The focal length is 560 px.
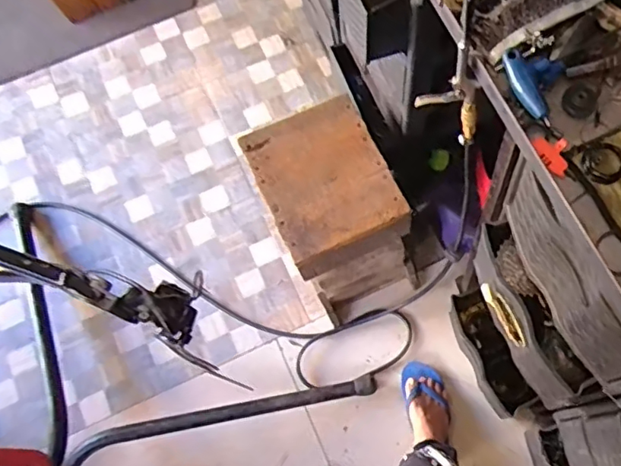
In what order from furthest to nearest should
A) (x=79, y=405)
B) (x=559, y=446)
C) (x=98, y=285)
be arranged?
1. (x=79, y=405)
2. (x=559, y=446)
3. (x=98, y=285)

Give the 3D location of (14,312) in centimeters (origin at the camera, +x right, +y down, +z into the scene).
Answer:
(-70.1, 20.5, 152.2)

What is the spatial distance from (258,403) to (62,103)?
1003 mm

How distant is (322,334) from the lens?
1.414m

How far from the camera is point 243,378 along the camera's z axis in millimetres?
1386

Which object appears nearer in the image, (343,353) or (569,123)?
(569,123)

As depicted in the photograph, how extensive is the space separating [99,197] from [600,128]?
4.438ft

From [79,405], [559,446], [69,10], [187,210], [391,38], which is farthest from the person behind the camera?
[69,10]

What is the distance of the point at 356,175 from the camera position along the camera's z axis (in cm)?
111.8

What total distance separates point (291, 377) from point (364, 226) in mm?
493

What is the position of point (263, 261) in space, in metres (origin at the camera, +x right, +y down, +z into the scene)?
(-0.110, 0.078, 1.491)

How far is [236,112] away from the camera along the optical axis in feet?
5.660

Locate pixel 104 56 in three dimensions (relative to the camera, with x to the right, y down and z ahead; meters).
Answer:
(-0.544, -0.477, 1.734)

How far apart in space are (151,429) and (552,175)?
1077mm

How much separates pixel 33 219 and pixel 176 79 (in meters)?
0.543

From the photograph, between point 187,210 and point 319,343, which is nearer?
point 319,343

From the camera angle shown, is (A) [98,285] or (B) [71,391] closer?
(A) [98,285]

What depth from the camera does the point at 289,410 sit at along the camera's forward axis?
4.325 ft

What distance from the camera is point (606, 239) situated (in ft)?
1.804

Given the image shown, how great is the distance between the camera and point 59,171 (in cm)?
160.9

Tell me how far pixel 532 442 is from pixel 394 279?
1.700 ft

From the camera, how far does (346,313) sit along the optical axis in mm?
1410

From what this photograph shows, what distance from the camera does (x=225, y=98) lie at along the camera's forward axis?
1740 millimetres
